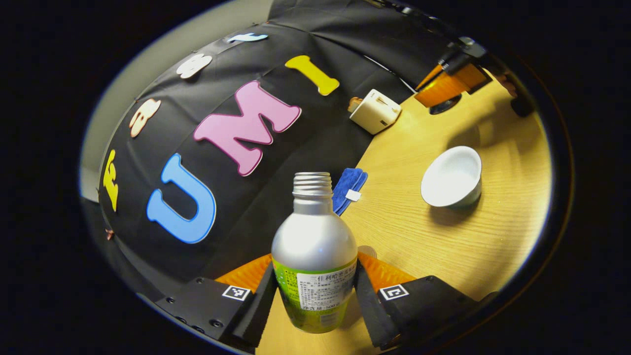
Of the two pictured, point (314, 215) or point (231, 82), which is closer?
point (314, 215)

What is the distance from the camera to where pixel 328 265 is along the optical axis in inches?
3.41

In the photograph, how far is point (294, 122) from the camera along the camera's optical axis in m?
0.58

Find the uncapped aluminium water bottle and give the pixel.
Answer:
(314, 249)

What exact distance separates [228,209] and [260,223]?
5.08 inches

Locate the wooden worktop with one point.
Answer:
[443, 246]

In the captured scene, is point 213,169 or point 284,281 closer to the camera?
point 284,281

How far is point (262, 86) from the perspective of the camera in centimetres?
54.4

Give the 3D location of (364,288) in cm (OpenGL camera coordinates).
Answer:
(3.4, -8.7, -8.3)

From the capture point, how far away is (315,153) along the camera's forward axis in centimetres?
60.3

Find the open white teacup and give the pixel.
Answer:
(452, 176)

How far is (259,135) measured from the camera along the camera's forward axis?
533mm

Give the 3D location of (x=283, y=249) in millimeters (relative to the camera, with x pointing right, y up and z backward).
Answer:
(-22, -53, -94)

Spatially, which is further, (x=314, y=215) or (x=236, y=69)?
(x=236, y=69)

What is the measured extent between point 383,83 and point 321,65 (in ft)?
1.05

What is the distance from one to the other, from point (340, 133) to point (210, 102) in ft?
1.94

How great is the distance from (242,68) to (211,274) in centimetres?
106.1

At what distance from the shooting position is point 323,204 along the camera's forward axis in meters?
0.10

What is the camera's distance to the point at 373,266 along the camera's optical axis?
102mm

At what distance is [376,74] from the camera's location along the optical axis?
22.86 inches
